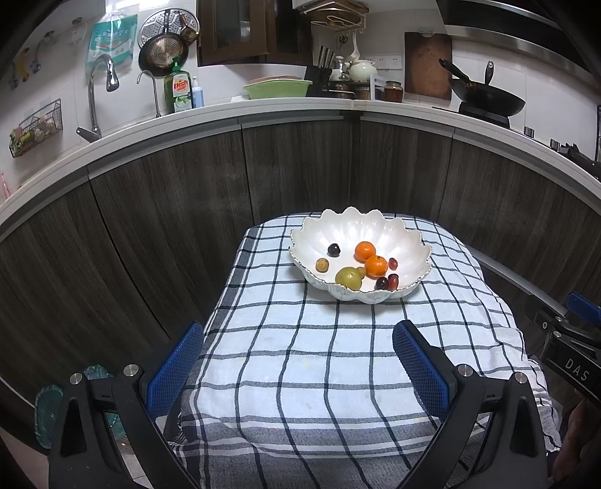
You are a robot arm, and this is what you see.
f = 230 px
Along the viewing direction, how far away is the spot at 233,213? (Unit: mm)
roughly 625 millimetres
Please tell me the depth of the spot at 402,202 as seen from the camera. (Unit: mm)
roughly 730 millimetres
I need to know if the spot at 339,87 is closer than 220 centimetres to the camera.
yes
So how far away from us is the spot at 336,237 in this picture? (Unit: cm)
roughly 53.1 centimetres
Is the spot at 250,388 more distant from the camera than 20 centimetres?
yes
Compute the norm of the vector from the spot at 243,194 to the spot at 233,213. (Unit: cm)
roughly 6.1 centimetres
